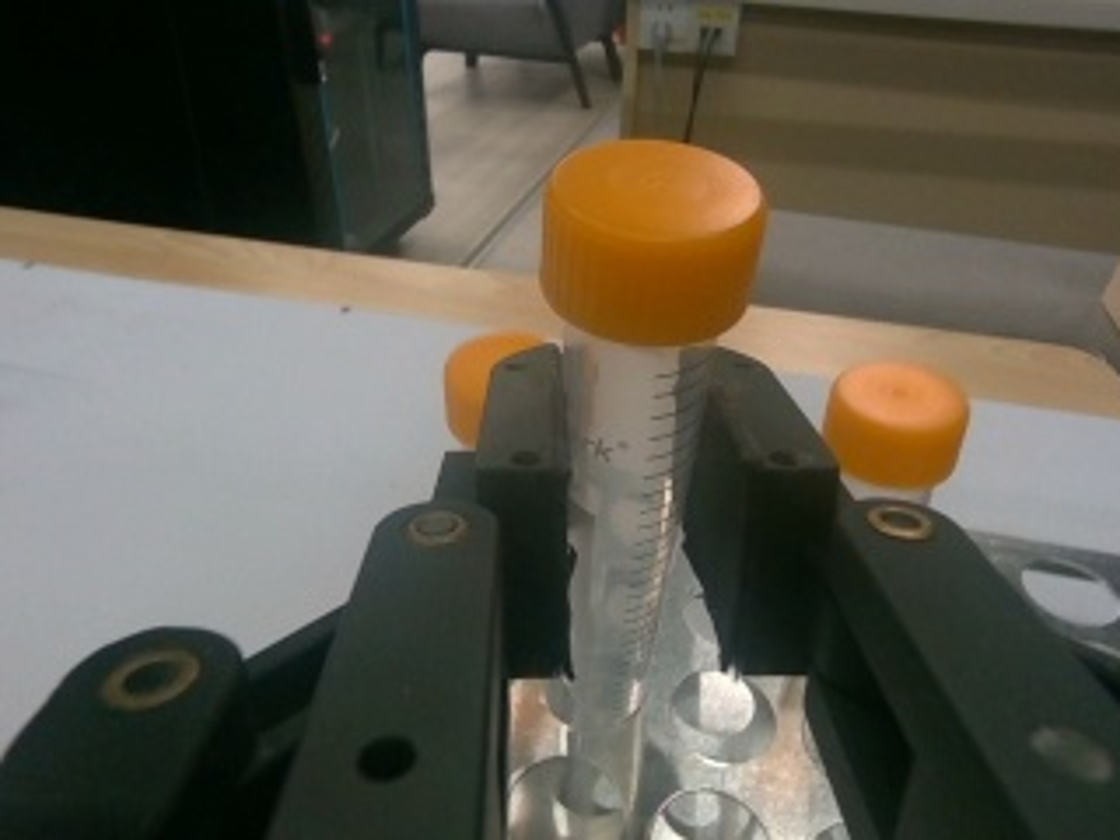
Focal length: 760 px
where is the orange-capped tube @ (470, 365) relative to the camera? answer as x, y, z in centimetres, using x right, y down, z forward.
-1.6, -0.9, 12.5
